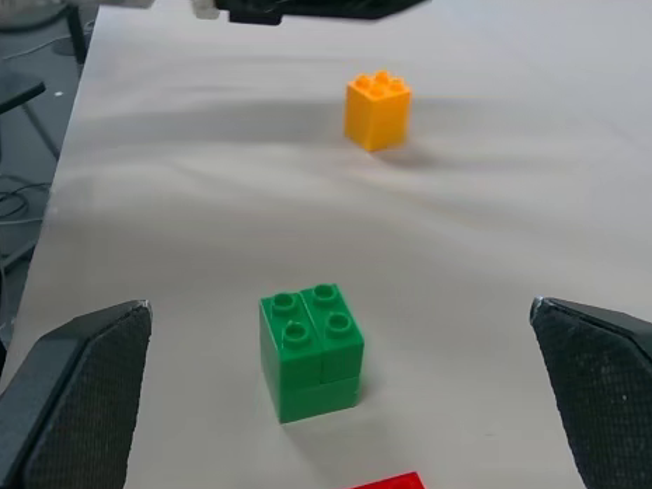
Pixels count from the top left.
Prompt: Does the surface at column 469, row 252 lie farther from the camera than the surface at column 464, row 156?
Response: No.

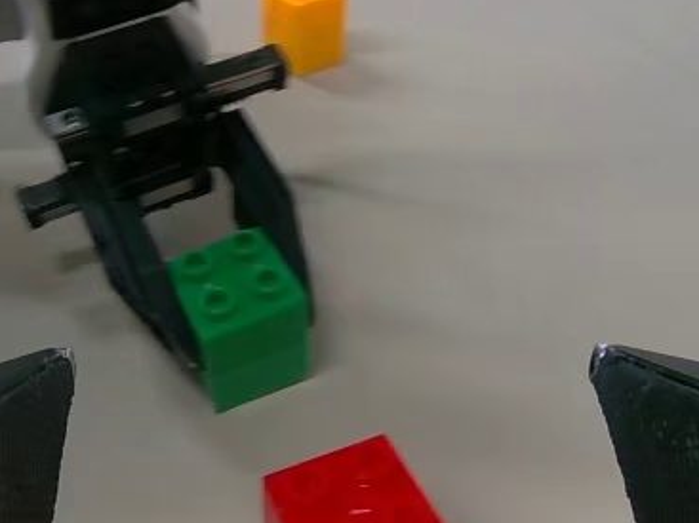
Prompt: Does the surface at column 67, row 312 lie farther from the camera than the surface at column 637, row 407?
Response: Yes.

